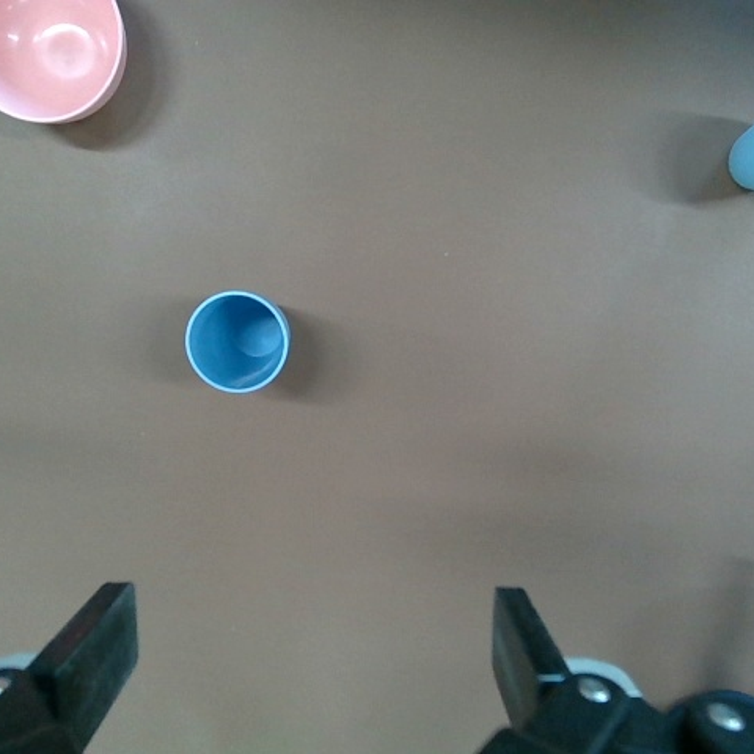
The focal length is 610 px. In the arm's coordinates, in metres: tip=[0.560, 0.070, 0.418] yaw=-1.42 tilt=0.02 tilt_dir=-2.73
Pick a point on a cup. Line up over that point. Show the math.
Cup: pixel (239, 330)
Spot straight below the gripper: (342, 382)
Gap right in the picture ≈ -0.097 m
Gap up in the picture ≈ 0.050 m
Picture right, in the arm's axes = (cos(yaw), sin(yaw)) = (cos(-1.42), sin(-1.42)) = (0.150, -0.989)
Picture up, in the arm's axes = (-sin(yaw), cos(yaw)) = (0.989, 0.150)
Move = gap right * picture right + gap up * picture up = -0.097 * (0.150, -0.989) + 0.050 * (0.989, 0.150) = (0.035, 0.103) m
Goal = tip + move = (0.560, 0.070) + (0.035, 0.103) = (0.595, 0.173) m
Length of the move = sqrt(0.035^2 + 0.103^2) = 0.109 m
Already lined up (within 0.02 m)? 0.109 >= 0.02, so no
